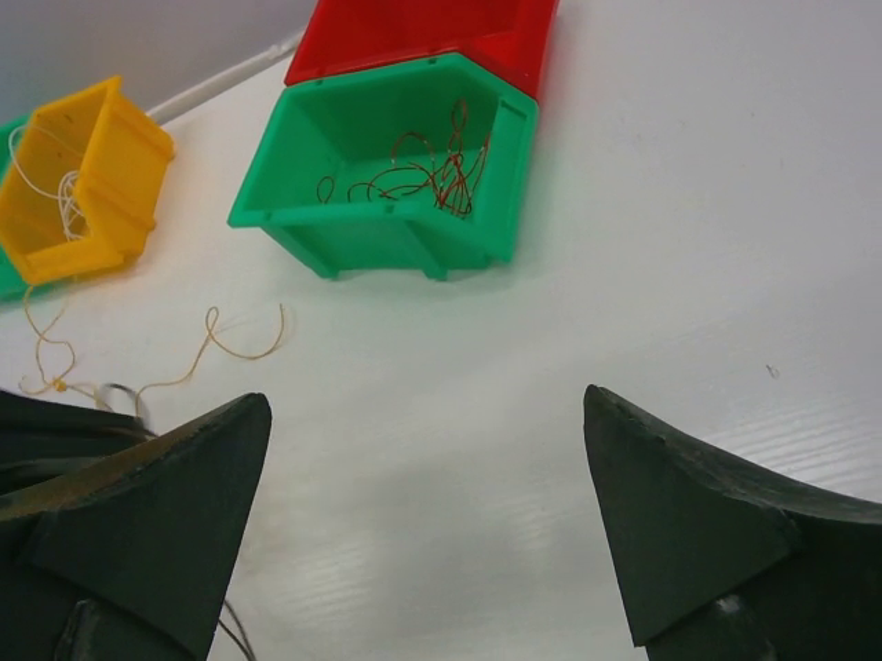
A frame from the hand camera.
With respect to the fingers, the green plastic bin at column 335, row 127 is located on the left.
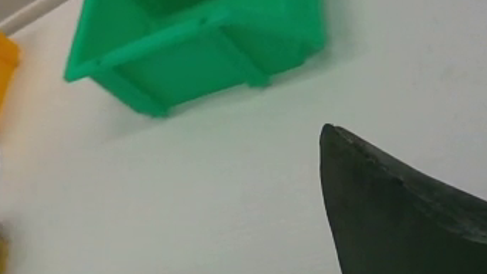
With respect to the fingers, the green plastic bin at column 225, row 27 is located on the right.
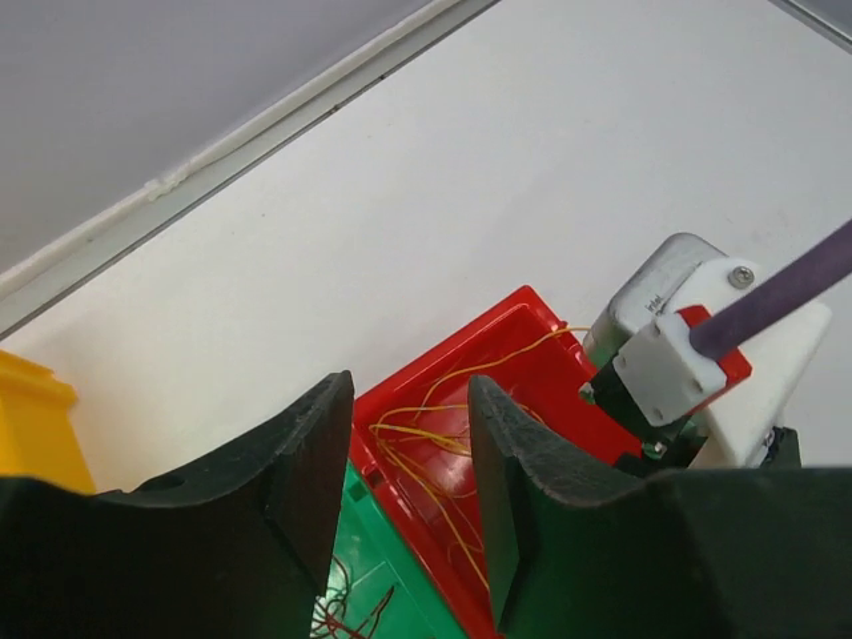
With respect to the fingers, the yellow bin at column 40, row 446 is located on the left.
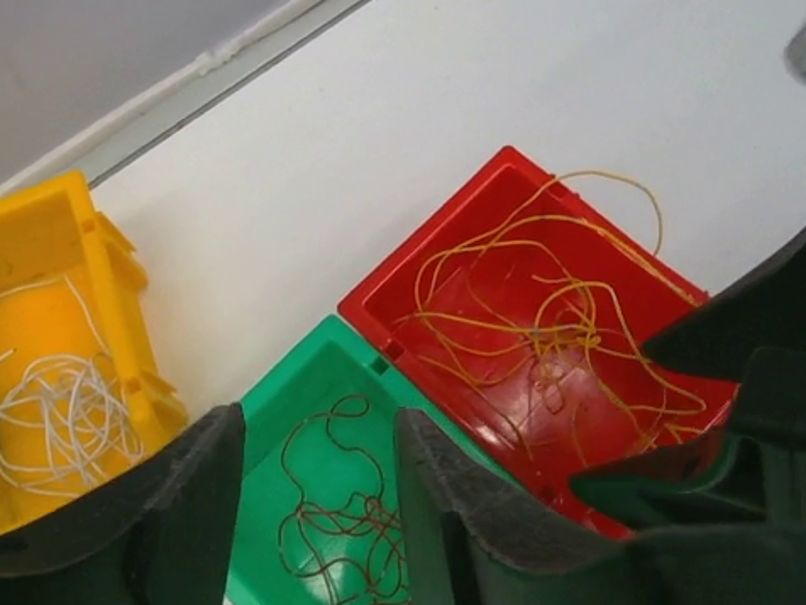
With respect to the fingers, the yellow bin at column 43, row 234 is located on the left.
